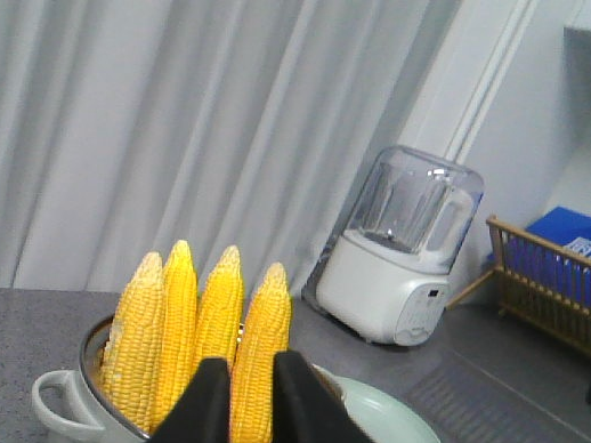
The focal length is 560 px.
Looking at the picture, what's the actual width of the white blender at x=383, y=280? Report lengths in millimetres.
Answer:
209 millimetres.
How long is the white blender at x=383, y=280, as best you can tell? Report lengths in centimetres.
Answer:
36.0 centimetres.
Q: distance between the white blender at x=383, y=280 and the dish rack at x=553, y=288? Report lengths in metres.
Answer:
0.558 metres.
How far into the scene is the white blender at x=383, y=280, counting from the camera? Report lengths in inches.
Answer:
40.7 inches.
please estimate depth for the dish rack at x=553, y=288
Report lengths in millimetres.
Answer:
1335 millimetres.
